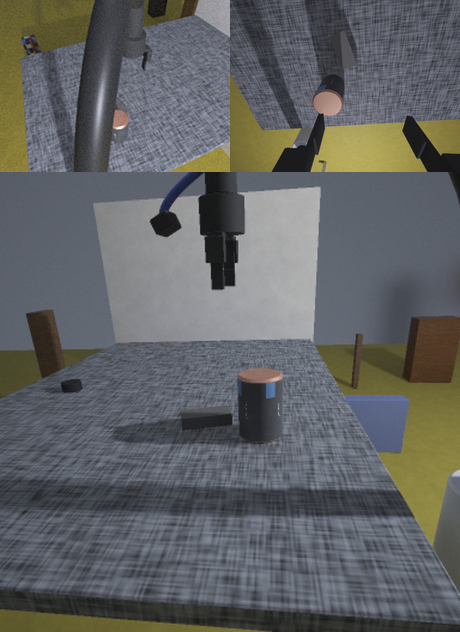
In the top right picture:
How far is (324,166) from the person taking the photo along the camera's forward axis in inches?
69.94

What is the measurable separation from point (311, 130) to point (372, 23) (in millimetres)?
483

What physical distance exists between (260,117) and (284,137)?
56.87 inches

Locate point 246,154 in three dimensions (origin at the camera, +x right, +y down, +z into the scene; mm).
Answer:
(-1593, 1108, 1810)

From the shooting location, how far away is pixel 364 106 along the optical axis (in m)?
0.393

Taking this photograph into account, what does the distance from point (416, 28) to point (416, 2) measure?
5.6 cm

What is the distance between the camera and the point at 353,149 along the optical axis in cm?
168.5

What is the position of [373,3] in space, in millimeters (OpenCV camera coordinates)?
(70, -198, 267)

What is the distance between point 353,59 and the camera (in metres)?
0.302

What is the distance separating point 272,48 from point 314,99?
0.203 metres

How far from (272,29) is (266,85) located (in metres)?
0.177

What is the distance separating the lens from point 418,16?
274mm

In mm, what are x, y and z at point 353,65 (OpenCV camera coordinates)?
(25, -58, 308)

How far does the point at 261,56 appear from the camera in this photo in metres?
0.329

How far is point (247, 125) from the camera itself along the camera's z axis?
60.66 inches

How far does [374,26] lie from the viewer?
0.287 m

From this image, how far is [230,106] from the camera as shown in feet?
4.629
